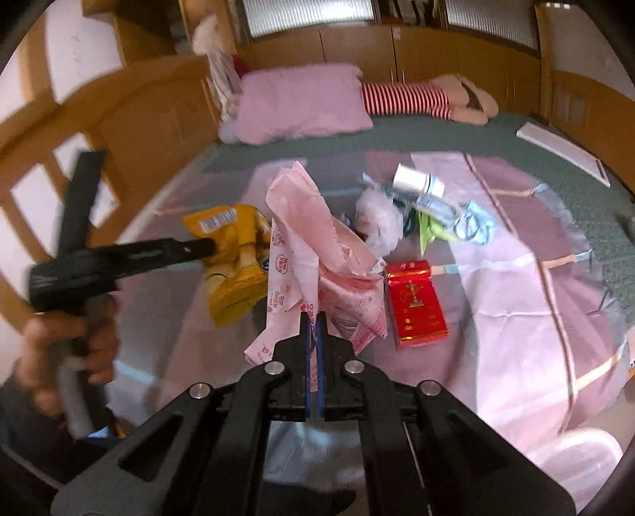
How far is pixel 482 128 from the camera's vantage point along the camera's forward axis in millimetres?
718

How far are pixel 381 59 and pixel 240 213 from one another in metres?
1.333

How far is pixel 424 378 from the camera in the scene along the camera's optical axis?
0.694 ft

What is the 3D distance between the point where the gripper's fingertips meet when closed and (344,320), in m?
0.015

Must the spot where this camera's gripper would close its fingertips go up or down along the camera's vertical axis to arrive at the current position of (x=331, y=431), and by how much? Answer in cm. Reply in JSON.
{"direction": "down", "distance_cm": 13.0}

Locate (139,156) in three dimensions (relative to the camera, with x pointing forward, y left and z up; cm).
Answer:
(52.9, 50.7, 29.2)

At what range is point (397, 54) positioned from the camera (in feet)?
3.043

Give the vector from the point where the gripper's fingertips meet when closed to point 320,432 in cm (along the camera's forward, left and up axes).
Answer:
(6.0, -0.4, -13.1)

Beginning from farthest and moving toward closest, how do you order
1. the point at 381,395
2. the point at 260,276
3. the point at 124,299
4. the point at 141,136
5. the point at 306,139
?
the point at 306,139
the point at 141,136
the point at 124,299
the point at 260,276
the point at 381,395

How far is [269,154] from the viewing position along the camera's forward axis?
28.03 inches

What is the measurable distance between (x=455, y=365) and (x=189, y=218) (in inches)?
12.59

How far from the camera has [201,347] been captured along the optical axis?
280 mm

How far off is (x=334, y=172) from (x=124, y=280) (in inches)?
20.93

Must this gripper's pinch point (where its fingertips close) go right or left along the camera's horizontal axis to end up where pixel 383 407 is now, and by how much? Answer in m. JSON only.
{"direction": "right", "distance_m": 0.019}

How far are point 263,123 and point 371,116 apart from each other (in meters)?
0.446

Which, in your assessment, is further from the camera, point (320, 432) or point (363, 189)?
point (363, 189)

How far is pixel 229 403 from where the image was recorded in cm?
6.6

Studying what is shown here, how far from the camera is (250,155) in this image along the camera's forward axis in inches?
29.18

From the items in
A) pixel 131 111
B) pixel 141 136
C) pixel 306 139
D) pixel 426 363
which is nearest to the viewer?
pixel 426 363

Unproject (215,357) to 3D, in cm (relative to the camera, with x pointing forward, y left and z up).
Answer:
(26.8, 12.3, -12.4)

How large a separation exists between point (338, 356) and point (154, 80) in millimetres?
908

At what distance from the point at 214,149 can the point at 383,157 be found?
71.5cm

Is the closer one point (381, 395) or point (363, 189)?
point (381, 395)

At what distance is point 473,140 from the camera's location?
24.56 inches

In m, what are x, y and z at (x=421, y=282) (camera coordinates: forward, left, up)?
(0.270, -0.127, -0.030)

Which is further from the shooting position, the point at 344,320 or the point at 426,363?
the point at 426,363

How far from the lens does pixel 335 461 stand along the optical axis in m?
0.169
